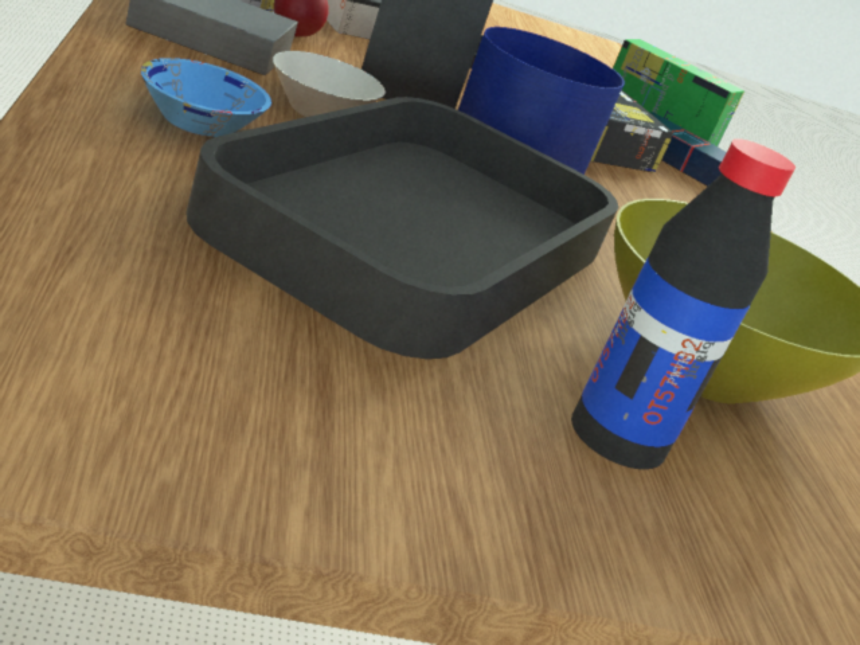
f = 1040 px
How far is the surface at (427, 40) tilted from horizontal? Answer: Roughly 90 deg
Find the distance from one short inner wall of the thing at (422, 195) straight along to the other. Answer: Roughly 10 inches
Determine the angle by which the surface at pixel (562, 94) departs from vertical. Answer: Roughly 0 deg
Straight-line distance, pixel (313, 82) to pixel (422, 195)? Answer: Roughly 7 inches
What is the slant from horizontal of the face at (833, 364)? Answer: Roughly 75 deg
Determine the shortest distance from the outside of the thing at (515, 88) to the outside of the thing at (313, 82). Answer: Roughly 3 inches
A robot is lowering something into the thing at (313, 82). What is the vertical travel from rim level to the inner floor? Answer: Roughly 1 inch
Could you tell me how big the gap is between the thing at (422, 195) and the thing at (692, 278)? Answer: Roughly 3 inches
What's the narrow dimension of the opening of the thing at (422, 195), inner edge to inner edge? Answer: Roughly 7 inches
